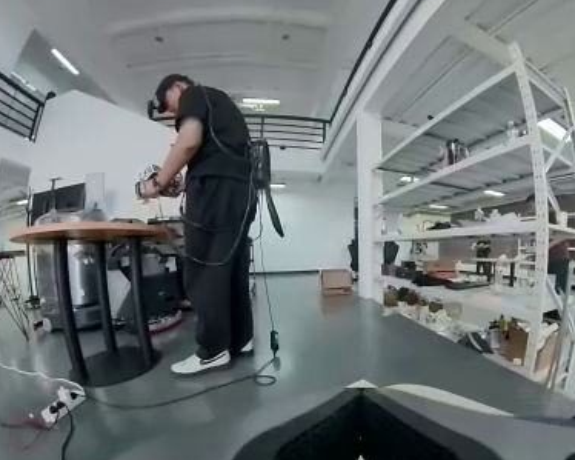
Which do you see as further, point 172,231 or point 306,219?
point 306,219

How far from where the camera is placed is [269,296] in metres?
3.151

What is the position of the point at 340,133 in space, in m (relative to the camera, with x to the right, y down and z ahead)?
(0.824, -1.661, 3.818)

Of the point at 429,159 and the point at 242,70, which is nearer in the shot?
the point at 429,159

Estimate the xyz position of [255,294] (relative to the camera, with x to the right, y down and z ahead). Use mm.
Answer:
(-459, 880, 3217)

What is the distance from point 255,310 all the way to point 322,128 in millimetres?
4529

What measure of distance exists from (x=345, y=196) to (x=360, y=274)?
3815mm

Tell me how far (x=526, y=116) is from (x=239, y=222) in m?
1.501

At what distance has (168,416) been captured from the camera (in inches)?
28.79

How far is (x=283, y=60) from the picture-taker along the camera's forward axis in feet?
19.134

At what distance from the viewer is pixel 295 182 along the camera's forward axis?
20.084 ft

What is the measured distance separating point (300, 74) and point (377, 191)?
5.453m

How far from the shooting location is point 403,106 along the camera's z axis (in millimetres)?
2831

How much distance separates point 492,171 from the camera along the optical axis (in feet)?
3.869

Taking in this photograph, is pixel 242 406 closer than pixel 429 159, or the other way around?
pixel 242 406

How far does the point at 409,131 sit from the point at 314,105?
4892 mm

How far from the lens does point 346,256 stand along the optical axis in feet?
19.589

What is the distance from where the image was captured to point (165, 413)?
0.751 metres

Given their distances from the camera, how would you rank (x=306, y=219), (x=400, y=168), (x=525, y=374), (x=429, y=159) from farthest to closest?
(x=306, y=219)
(x=400, y=168)
(x=429, y=159)
(x=525, y=374)

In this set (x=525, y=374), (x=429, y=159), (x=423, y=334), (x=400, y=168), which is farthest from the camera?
(x=400, y=168)

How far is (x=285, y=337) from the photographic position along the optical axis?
1.543 metres

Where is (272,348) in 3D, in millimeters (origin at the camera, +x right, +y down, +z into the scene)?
(-116, 704, 1313)

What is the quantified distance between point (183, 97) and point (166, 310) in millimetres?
1635
